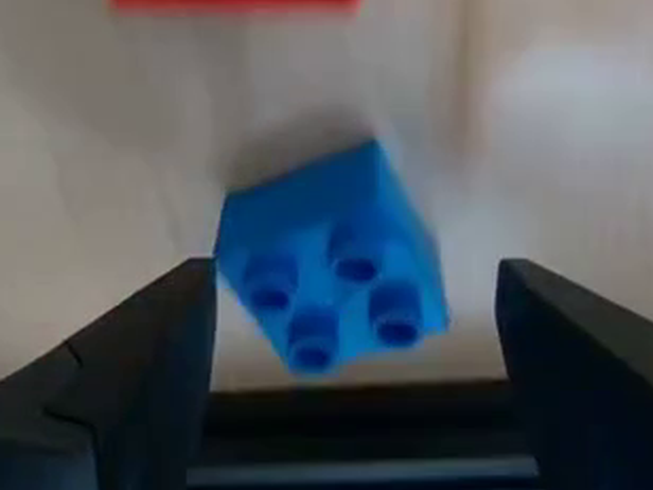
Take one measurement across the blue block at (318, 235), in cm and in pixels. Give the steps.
True size ≈ 3.4 cm
Edge pixels: (294, 171), (364, 354)
Size in pixels = √((364 - 294)² + (354 - 171)²) = 196 px
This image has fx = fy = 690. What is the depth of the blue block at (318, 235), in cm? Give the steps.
Depth = focal length · true size / size in pixels = 690 · 3.4 / 196 = 12.0 cm
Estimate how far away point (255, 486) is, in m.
0.156
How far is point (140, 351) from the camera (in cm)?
7.4
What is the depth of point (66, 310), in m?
0.149
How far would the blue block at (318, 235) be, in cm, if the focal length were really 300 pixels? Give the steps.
Depth = focal length · true size / size in pixels = 300 · 3.4 / 196 = 5.2 cm
